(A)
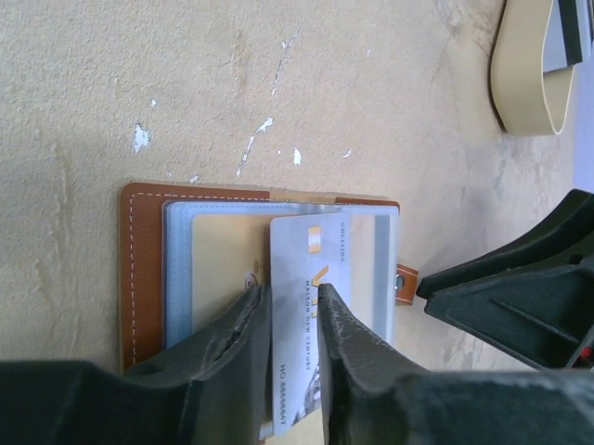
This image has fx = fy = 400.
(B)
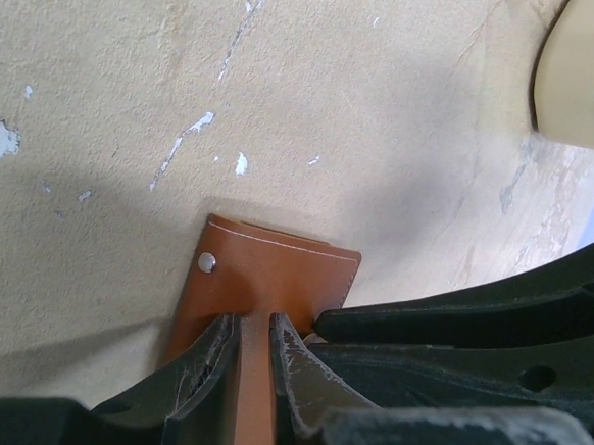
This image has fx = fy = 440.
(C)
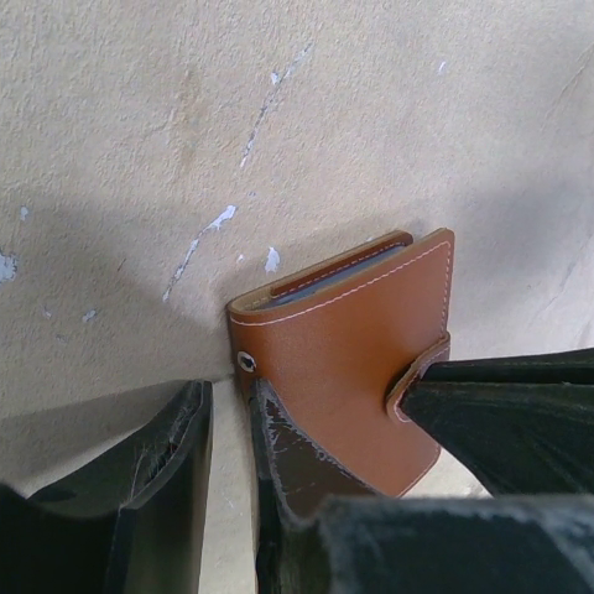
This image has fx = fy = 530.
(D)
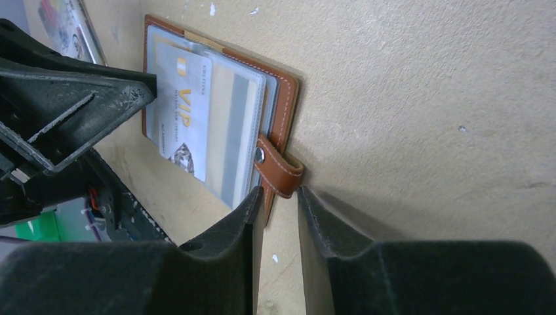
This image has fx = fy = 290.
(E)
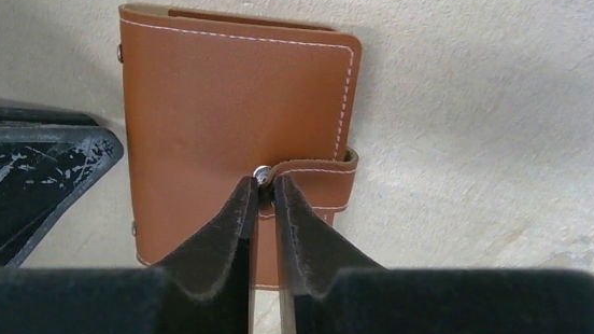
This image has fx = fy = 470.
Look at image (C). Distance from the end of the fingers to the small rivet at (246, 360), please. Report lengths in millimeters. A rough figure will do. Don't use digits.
ten millimetres
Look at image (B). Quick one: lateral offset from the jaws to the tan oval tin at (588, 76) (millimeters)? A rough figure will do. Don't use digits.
right: one hundred ninety-eight millimetres
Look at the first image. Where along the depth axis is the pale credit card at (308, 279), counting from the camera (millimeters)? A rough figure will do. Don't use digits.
one hundred seventy millimetres
